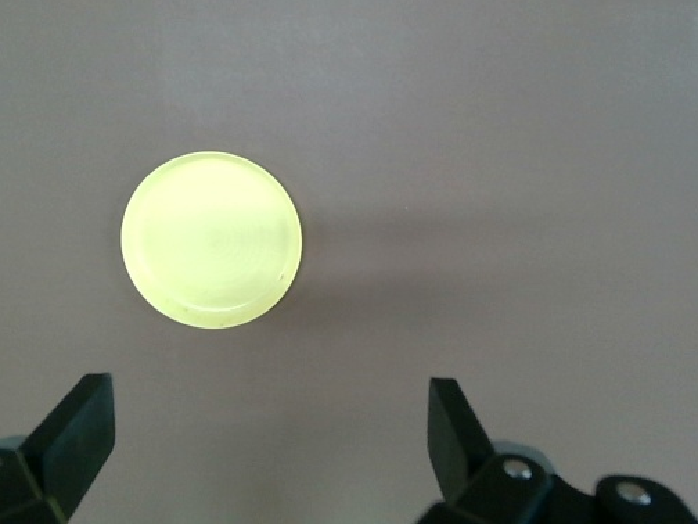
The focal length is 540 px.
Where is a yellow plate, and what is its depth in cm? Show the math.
Pixel: (211, 239)
Edge pixels: (122, 240), (301, 240)
Size in pixels = 301 - 122 = 179 px
True size: about 18.7 cm
Distance = focal length * true size / size in pixels = 540 * 18.7 / 179 = 56.4 cm
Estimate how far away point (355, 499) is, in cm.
60.8
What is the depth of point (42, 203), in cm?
56.2
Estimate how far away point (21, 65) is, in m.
0.543
